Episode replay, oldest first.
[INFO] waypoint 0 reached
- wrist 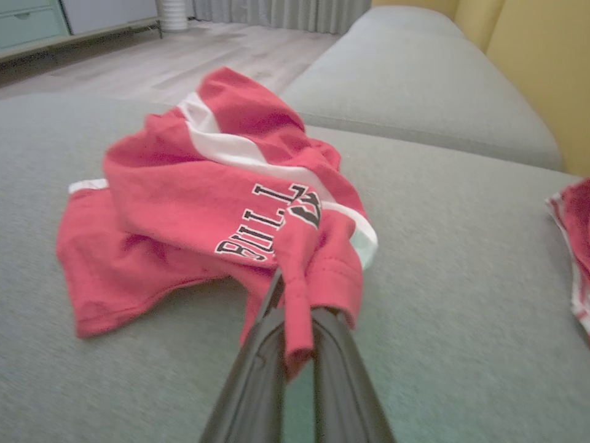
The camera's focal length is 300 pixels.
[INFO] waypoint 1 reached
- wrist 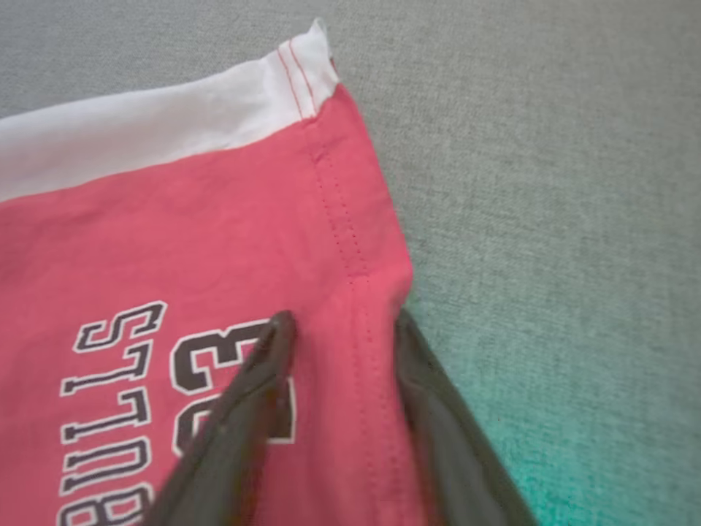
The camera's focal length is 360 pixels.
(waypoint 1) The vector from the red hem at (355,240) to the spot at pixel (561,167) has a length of 72 millimetres.
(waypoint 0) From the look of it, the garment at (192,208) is 158 millimetres from the camera.
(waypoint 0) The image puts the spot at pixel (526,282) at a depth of 209 millimetres.
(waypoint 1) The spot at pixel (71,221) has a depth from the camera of 118 millimetres.
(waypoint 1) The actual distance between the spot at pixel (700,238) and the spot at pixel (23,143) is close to 221 millimetres.
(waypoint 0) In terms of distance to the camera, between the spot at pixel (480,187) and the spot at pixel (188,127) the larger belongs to the spot at pixel (480,187).
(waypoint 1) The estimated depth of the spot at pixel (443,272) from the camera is 106 millimetres.
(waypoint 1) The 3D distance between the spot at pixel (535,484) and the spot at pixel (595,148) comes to 106 millimetres.
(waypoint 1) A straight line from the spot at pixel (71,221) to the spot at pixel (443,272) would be 124 millimetres long.
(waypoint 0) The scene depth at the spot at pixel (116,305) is 178 millimetres.
